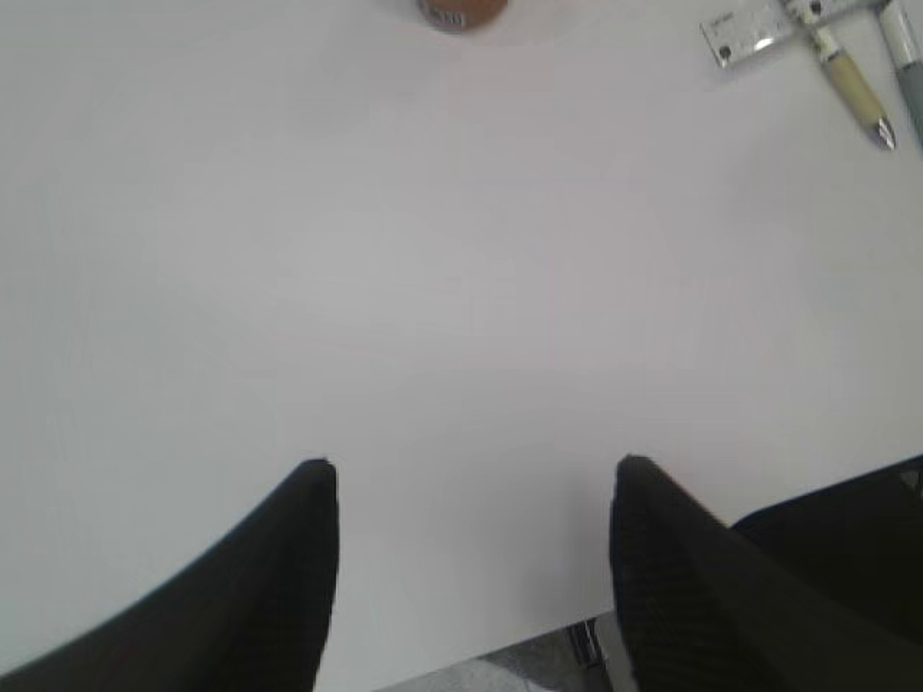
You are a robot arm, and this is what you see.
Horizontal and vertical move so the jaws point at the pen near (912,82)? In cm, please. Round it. Right: 22 cm / up: 6 cm
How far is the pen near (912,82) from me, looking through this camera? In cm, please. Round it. Approx. 36 cm
